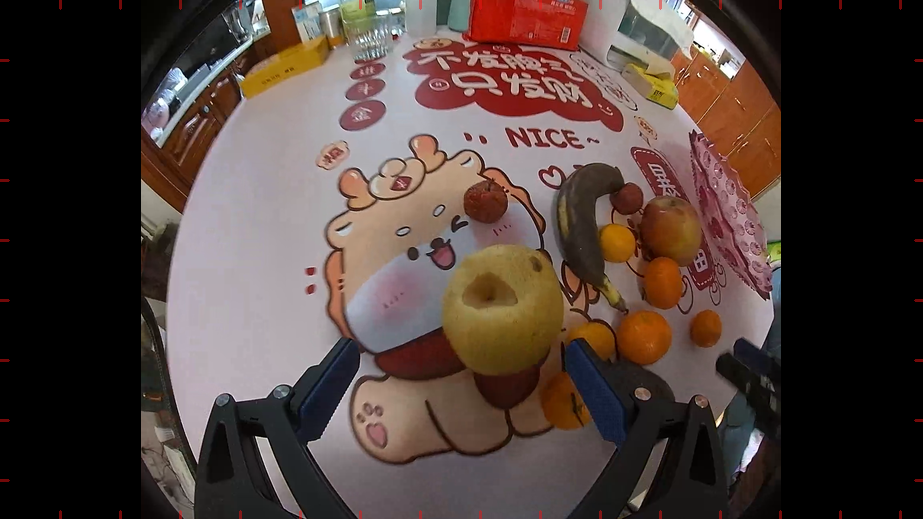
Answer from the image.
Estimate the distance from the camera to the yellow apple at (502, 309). 110 millimeters
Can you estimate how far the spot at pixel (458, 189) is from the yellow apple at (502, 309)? 121 millimeters
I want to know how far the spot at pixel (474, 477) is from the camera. 126 millimeters
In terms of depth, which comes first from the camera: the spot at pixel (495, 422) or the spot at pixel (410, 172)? The spot at pixel (495, 422)
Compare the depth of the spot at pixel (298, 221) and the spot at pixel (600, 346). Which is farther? The spot at pixel (298, 221)
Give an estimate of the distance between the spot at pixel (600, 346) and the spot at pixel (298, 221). 252 millimeters
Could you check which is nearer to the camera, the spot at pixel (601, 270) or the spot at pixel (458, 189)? The spot at pixel (601, 270)
